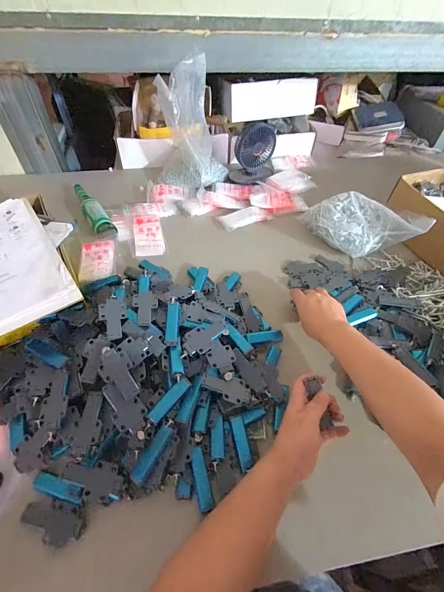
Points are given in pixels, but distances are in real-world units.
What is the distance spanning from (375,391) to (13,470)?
0.504 metres

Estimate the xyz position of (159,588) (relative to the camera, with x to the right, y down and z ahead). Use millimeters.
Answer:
(-62, 289, 286)

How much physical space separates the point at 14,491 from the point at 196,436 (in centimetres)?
25.0

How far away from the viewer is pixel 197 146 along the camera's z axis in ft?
2.522

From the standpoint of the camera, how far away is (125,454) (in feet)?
1.298

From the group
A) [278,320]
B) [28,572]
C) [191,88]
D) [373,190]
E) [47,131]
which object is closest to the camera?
[28,572]

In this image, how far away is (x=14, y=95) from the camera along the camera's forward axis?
739mm

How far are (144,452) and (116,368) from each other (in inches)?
4.77

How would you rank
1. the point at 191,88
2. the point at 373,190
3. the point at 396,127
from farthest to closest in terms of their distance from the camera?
1. the point at 373,190
2. the point at 396,127
3. the point at 191,88

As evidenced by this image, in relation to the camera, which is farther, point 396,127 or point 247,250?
point 396,127

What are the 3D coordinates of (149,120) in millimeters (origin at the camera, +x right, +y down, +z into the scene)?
(-240, -582, 960)

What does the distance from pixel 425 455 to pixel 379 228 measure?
0.515 m

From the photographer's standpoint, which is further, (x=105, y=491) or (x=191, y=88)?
(x=191, y=88)

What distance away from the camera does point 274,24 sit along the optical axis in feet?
2.363

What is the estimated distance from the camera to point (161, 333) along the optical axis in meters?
0.473

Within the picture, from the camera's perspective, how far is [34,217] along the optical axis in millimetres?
561

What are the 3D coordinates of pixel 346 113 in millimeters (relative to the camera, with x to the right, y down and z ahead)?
(475, -693, 1103)

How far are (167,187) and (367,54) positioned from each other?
65.8cm

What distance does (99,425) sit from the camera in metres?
0.393

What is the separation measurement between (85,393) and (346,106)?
1275mm

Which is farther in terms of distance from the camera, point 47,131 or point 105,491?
point 47,131

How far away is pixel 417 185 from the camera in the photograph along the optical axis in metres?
0.738

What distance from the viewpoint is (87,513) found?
37.5 centimetres
